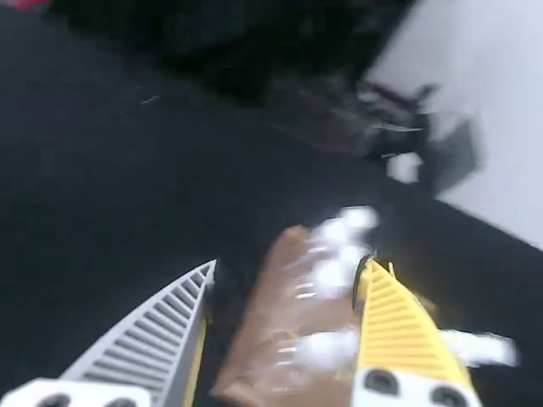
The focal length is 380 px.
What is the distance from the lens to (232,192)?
41.2 centimetres

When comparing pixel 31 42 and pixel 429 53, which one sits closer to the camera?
pixel 31 42

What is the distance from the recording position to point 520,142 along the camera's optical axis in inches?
43.98

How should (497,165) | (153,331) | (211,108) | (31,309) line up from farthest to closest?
(497,165) → (211,108) → (31,309) → (153,331)

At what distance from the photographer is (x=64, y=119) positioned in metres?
0.389

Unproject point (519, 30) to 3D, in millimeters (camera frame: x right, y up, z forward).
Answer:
(866, 560, 1286)

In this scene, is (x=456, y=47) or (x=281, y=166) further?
(x=456, y=47)

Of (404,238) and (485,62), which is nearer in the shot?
(404,238)

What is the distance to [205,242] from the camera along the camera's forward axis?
37.3 cm

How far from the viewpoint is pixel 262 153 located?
456mm

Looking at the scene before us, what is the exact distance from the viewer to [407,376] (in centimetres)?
7.7

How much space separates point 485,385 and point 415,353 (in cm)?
41.2

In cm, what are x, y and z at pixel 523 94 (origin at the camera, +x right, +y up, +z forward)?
(79.9, 31.6, 117.7)

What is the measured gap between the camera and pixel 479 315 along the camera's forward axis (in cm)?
45.0

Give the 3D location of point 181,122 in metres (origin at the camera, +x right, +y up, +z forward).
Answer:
(-0.090, 0.086, 0.436)

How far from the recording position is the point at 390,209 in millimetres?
487

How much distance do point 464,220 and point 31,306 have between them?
1.660 ft

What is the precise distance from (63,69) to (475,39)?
5.235ft

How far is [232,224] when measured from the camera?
1.292ft

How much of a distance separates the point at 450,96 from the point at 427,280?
4.557 feet

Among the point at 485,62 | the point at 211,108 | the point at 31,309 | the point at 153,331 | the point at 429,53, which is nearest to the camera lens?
the point at 153,331

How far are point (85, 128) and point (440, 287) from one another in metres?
0.429

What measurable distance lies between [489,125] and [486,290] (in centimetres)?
101.7
